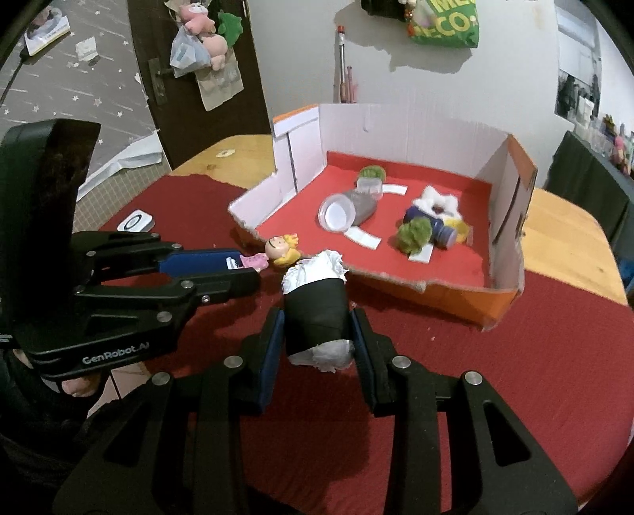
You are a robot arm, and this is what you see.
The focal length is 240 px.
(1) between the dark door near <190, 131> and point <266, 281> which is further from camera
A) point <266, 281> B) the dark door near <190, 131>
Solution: B) the dark door near <190, 131>
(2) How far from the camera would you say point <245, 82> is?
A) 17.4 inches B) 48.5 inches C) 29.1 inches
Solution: B) 48.5 inches
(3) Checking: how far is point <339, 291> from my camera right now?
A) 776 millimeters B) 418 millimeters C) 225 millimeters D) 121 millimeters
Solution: D) 121 millimeters
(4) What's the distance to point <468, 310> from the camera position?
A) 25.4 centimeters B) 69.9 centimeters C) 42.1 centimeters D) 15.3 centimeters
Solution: D) 15.3 centimeters
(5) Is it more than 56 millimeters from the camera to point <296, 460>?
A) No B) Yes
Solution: B) Yes
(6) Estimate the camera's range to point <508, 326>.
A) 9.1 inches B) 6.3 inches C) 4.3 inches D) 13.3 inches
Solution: B) 6.3 inches
